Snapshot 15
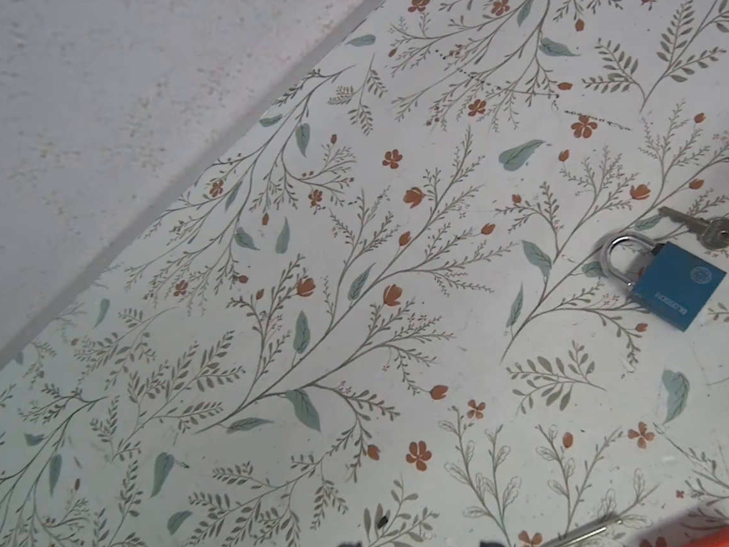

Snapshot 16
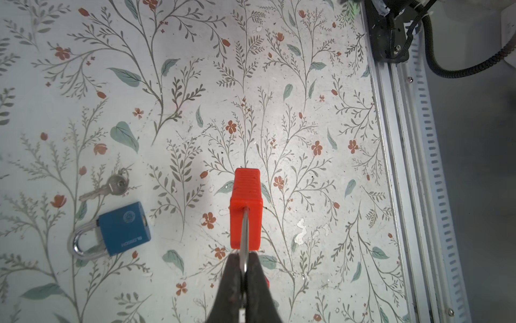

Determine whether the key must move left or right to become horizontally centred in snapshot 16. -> right
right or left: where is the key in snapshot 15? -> right
